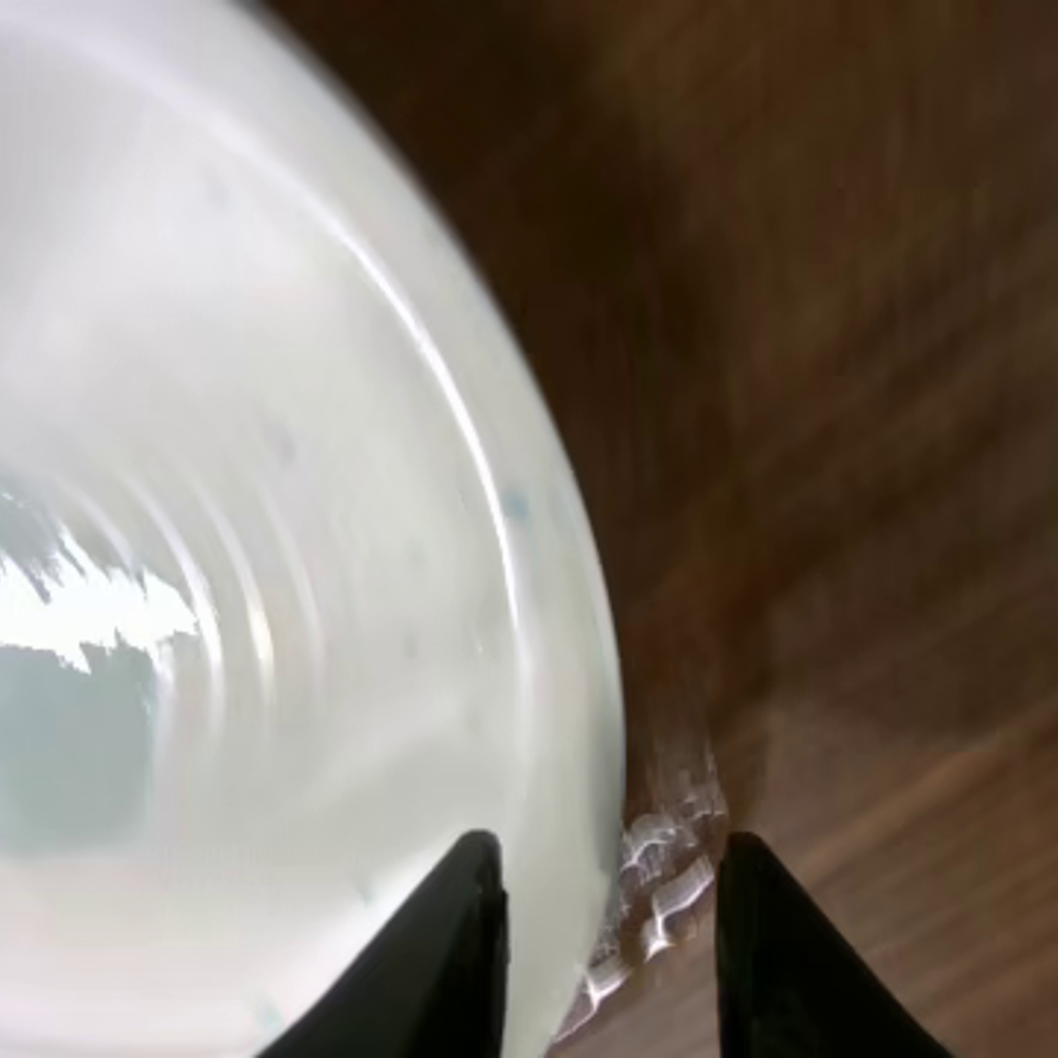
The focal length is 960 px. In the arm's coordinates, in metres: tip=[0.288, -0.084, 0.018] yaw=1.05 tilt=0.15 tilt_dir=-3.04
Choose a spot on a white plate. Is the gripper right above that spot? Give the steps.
White plate: pixel (145, 636)
Spot straight below the gripper: (629, 745)
Error right in the image ≈ -0.061 m
Error up in the image ≈ 0.012 m
Image right, in the arm's axes = (cos(yaw), sin(yaw)) = (cos(1.05), sin(1.05)) = (0.498, 0.867)
Image up, in the arm's axes = (-sin(yaw), cos(yaw)) = (-0.867, 0.498)
Move = error right · image right + error up · image up = -0.061 · (0.498, 0.867) + 0.012 · (-0.867, 0.498) = (-0.041, -0.047) m
Goal = tip + move = (0.288, -0.084) + (-0.041, -0.047) = (0.247, -0.131) m
Length of the move = √((-0.041)² + (-0.047)²) = 0.062 m
Lined up (within 0.02 m)? 0.062 ≥ 0.02, so no
